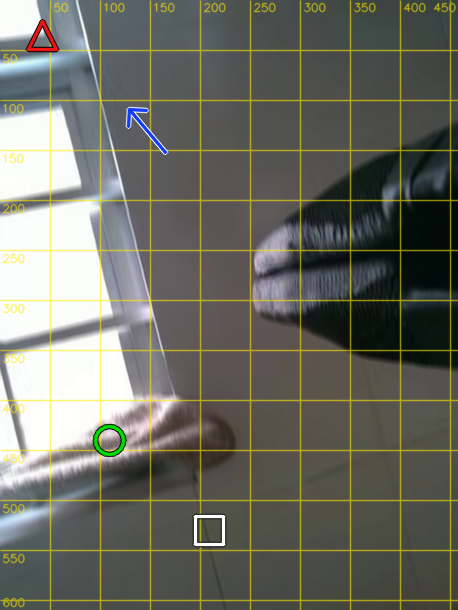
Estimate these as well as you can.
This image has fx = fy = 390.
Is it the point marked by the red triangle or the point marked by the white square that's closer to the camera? The point marked by the white square is in front.
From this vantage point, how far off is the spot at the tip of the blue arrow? Estimated at 0.443 m.
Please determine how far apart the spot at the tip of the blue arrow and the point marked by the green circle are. Just about 0.378 m.
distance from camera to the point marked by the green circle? Somewhere near 0.431 m.
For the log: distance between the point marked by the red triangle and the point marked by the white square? I'd say 0.663 m.
